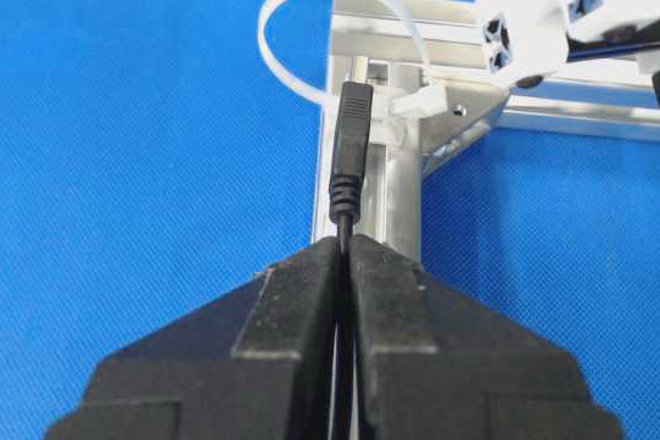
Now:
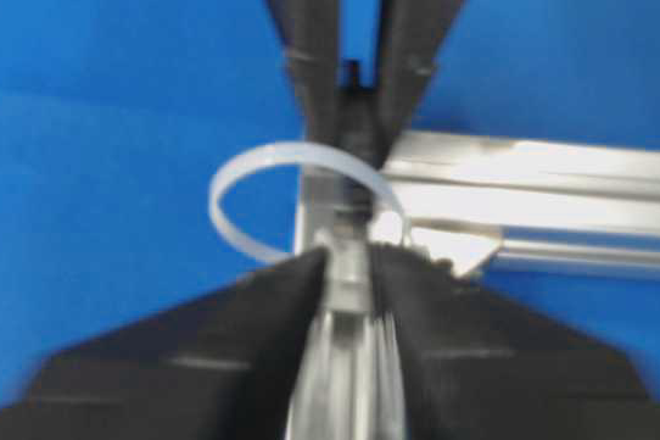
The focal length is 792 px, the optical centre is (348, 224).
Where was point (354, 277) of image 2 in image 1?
[377, 115]
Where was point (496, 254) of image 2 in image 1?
[501, 109]
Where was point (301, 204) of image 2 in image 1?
[331, 56]
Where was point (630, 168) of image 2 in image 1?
hidden
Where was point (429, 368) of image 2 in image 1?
on the gripper
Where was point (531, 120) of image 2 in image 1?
hidden
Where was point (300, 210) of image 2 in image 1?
[330, 61]
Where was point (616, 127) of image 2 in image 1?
hidden
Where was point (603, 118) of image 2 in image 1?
hidden
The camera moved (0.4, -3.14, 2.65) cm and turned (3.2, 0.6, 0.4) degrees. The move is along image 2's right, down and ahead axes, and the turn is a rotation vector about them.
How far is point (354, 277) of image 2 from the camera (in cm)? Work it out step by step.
Same point in image 1: (377, 115)
Lens distortion: small
Without the rotation = (377, 115) rotated by (-3.2, -0.6, -0.4) degrees = (368, 160)
Disparity in y = 160 - 277 = -117 px
Pixels from centre = 160 - 224 = -64 px
Depth = (focal length × move down - pixels from centre × move ahead) / disparity = (792 × (-3.14) - (-64) × 2.65) / (-117) = (-2486.88 - (-169.6)) / (-117) = -2317.28 / (-117) = 19.8 cm
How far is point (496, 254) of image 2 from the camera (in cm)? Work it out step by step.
Same point in image 1: (501, 109)
Lens distortion: small
Without the rotation = (501, 109) rotated by (-3.2, -0.6, -0.4) degrees = (491, 153)
Disparity in y = 153 - 254 = -101 px
Pixels from centre = 153 - 224 = -71 px
Depth = (focal length × move down - pixels from centre × move ahead) / disparity = (792 × (-3.14) - (-71) × 2.65) / (-101) = (-2486.88 - (-188.15)) / (-101) = -2298.73 / (-101) = 22.8 cm
